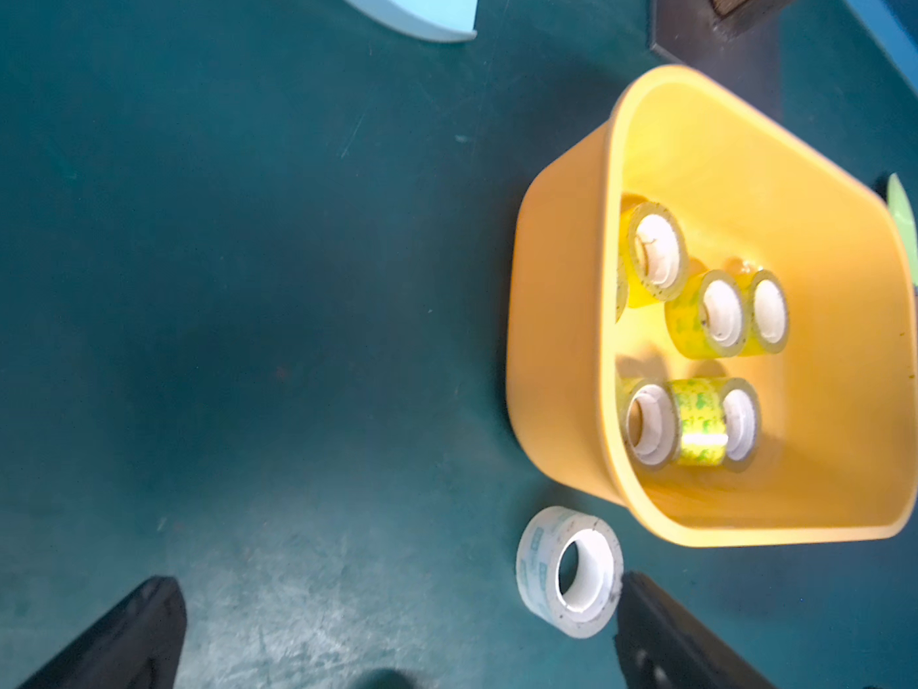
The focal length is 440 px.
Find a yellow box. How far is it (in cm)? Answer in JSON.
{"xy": [765, 203], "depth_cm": 23.0}
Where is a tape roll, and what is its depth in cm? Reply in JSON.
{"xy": [576, 608], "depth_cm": 18.6}
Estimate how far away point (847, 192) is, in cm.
21.6
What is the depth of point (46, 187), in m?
0.13
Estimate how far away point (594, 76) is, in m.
0.23
